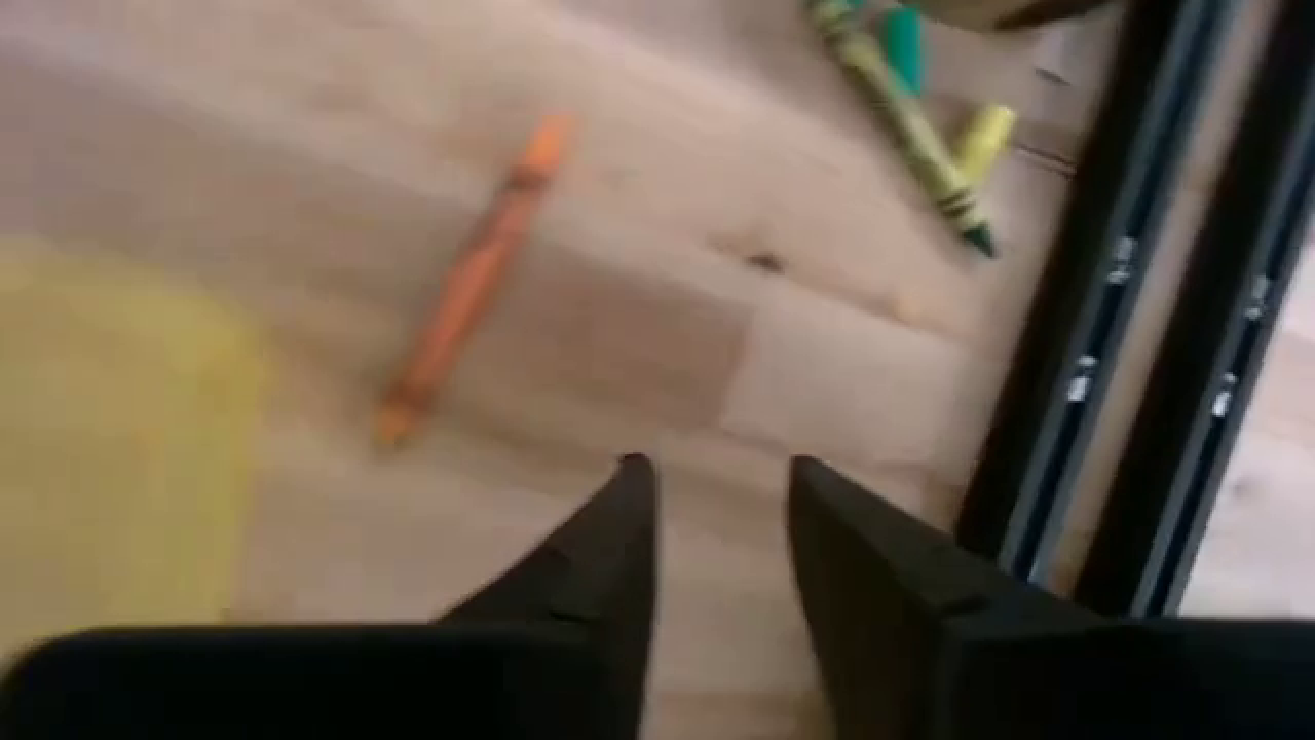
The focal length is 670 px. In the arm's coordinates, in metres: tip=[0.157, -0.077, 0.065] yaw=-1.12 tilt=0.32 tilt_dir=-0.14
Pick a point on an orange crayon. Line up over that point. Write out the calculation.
Orange crayon: pixel (471, 288)
Spot straight below the gripper: (655, 406)
Error right in the picture ≈ -0.050 m
Error up in the picture ≈ 0.033 m
Picture right, in the arm's axes = (cos(yaw), sin(yaw)) = (cos(-1.12), sin(-1.12)) = (0.436, -0.900)
Picture up, in the arm's axes = (-sin(yaw), cos(yaw)) = (0.900, 0.436)
Move = error right * picture right + error up * picture up = -0.050 * (0.436, -0.900) + 0.033 * (0.900, 0.436) = (0.008, 0.059) m
Goal = tip + move = (0.157, -0.077) + (0.008, 0.059) = (0.165, -0.018) m
Distance to move = sqrt(0.008^2 + 0.059^2) = 0.060 m
Lined up before moving (within 0.02 m)? 0.060 >= 0.02, so no
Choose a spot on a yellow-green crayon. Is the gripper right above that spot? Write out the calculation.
Yellow-green crayon: pixel (903, 103)
Spot straight below the gripper: (655, 406)
Error right in the picture ≈ 0.072 m
Error up in the picture ≈ 0.087 m
Picture right, in the arm's axes = (cos(yaw), sin(yaw)) = (cos(-1.12), sin(-1.12)) = (0.436, -0.900)
Picture up, in the arm's axes = (-sin(yaw), cos(yaw)) = (0.900, 0.436)
Move = error right * picture right + error up * picture up = 0.072 * (0.436, -0.900) + 0.087 * (0.900, 0.436) = (0.110, -0.027) m
Goal = tip + move = (0.157, -0.077) + (0.110, -0.027) = (0.267, -0.104) m
Distance to move = sqrt(0.110^2 + (-0.027)^2) = 0.113 m
Lined up (within 0.02 m)? 0.113 >= 0.02, so no
